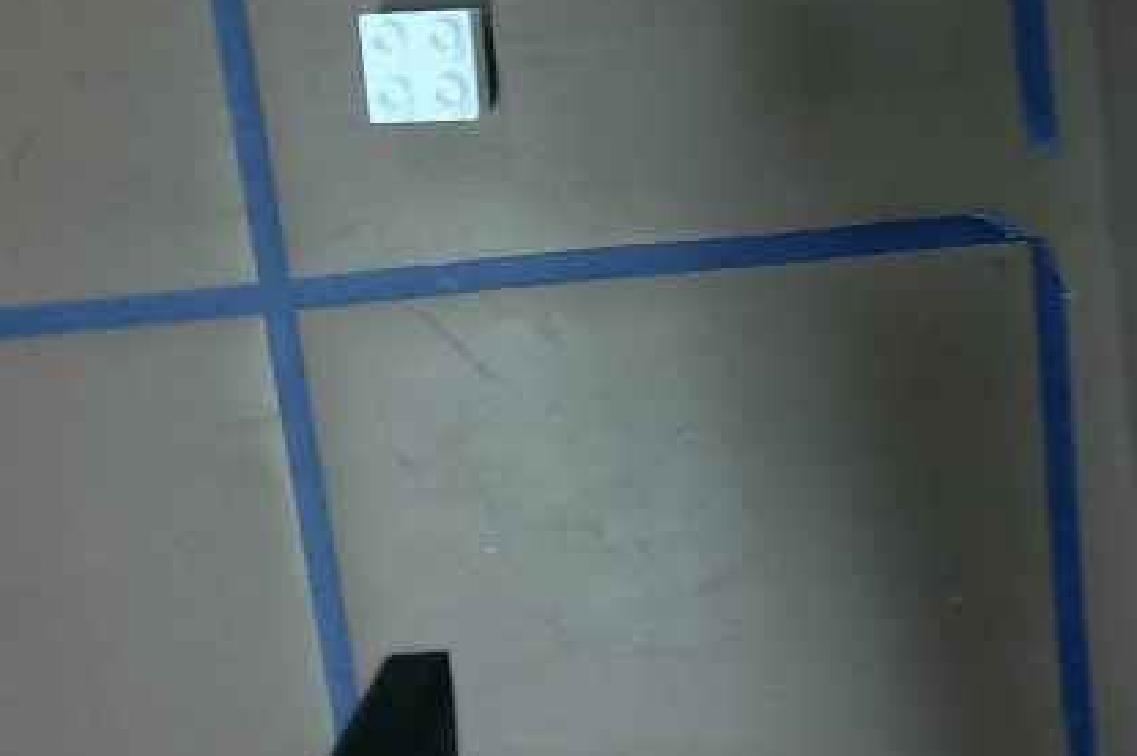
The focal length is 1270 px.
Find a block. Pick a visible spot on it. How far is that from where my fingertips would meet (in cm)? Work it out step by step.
Where the fingertips would meet: pixel (847, 662), depth ≈ 16.0 cm
Block: pixel (423, 58), depth ≈ 36.1 cm
Ahead = object depth - fingertip depth = 36.1 - 16.0 = 20.1 cm
Right of the fingertips ≈ -10.6 cm
Down from the fingertips ≈ -9.9 cm
Total distance = √(ahead² + right² + down²) = √(20.1² + (-10.6)² + (-9.9)²) = 24.8 cm
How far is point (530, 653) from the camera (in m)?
0.402
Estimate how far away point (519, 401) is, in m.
0.387
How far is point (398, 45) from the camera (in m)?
0.360
